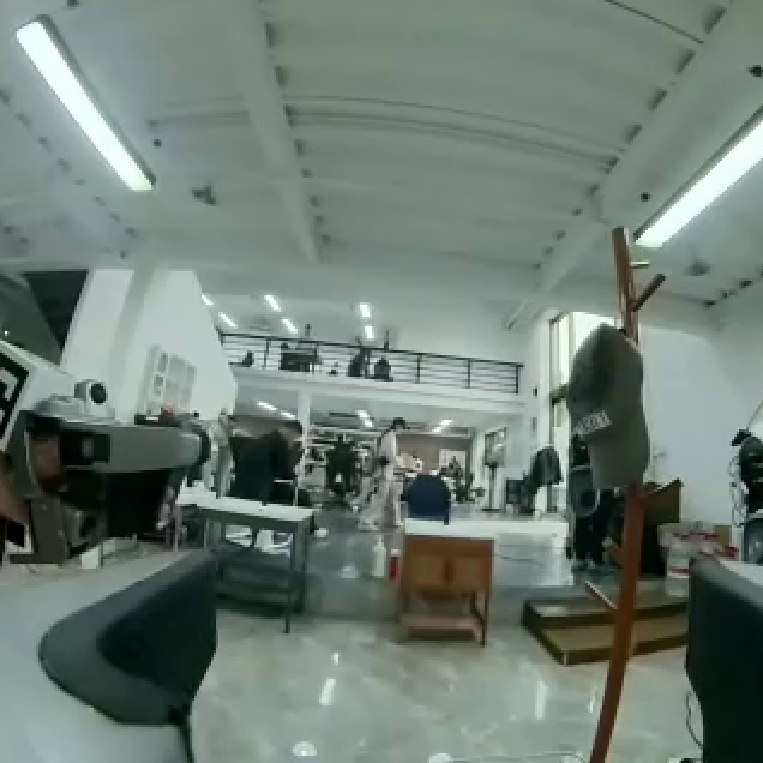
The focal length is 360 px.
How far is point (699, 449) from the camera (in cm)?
328.4
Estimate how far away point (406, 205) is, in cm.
237.7
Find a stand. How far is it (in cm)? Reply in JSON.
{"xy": [620, 656], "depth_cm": 54.7}
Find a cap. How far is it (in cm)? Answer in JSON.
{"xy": [605, 394], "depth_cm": 58.9}
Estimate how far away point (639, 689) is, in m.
1.52
